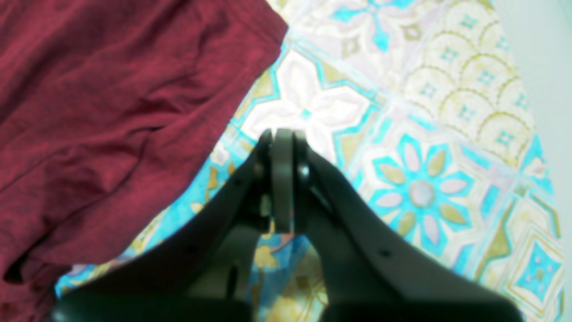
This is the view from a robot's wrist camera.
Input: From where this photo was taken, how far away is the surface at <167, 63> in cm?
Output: 16.0
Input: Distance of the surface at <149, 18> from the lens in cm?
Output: 16.6
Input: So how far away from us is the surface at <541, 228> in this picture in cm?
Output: 15.3
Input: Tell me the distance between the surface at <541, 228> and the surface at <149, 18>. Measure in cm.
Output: 29.1
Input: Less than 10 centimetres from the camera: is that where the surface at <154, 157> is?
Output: no
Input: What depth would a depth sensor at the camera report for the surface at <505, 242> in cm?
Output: 15.2
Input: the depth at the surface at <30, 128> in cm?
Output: 15.6
